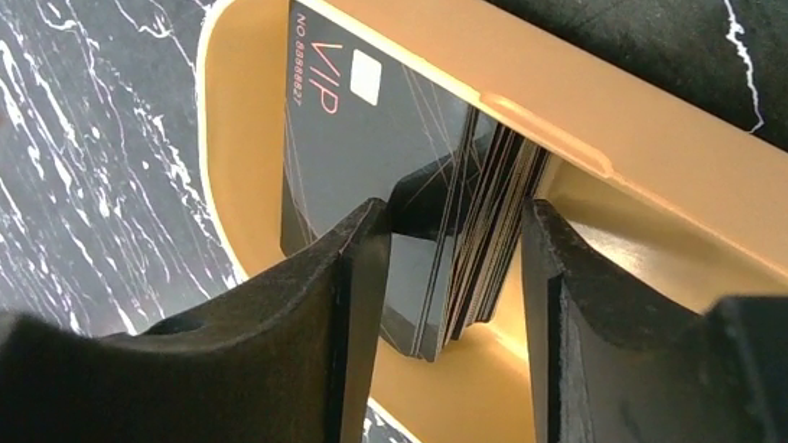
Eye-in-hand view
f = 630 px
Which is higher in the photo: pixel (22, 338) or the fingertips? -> The fingertips
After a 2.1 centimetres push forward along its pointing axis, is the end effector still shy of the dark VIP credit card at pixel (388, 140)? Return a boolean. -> False
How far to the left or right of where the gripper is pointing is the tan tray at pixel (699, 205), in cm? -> Right by 4 centimetres
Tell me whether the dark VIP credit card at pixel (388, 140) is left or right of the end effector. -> Left
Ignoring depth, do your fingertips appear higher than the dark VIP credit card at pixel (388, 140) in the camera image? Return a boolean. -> False
